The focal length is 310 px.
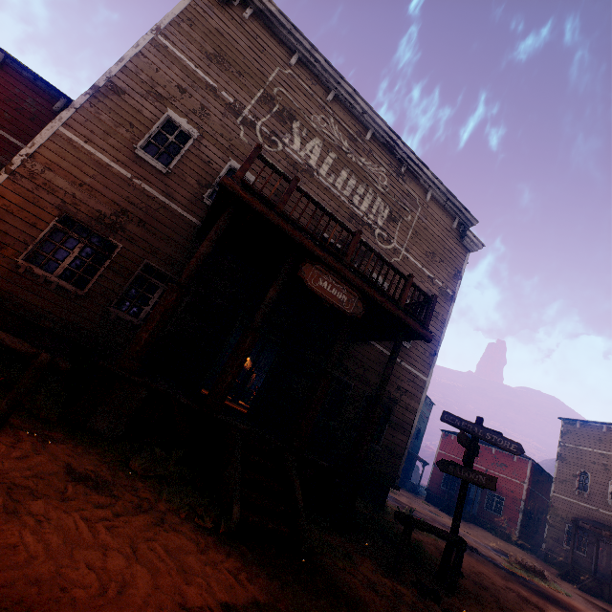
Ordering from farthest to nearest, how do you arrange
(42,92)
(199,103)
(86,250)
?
(86,250) > (42,92) > (199,103)

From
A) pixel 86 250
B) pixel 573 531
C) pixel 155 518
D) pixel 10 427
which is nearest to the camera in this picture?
pixel 155 518

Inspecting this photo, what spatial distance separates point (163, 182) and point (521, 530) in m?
34.9

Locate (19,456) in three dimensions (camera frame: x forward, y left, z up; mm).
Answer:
(3139, 2938, -1545)

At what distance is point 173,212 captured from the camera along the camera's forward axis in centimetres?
834

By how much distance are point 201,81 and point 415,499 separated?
2973 centimetres

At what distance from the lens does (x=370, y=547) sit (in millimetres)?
6051

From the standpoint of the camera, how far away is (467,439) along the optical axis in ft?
22.7

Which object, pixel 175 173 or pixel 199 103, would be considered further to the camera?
pixel 199 103

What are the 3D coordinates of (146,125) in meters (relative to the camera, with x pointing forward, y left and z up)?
(8.25, 4.29, 4.86)

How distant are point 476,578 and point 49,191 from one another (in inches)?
565

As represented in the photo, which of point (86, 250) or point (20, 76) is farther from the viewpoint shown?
point (86, 250)

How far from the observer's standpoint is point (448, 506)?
88.5ft

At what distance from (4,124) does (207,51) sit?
6.44 m

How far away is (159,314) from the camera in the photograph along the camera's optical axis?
5.40 meters

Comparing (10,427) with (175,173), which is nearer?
(10,427)

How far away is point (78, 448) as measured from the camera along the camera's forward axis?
397 cm

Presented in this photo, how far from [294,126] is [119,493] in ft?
36.1

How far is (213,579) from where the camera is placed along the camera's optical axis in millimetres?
2713

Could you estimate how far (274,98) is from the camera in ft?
33.6

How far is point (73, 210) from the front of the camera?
7.29 metres

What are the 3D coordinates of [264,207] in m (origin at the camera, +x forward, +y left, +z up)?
(6.03, 0.82, 1.93)

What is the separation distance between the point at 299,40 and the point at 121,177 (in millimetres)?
7932
